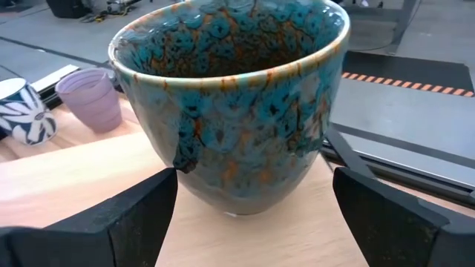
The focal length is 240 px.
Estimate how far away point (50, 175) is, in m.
0.214
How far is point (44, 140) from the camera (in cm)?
47.1
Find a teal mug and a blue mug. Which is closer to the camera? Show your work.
Teal mug: pixel (226, 64), depth ~ 17.1 cm
Blue mug: pixel (28, 124), depth ~ 43.3 cm
Comparison: 17.1 < 43.3
Closer to the camera: teal mug
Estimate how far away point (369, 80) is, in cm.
199.4
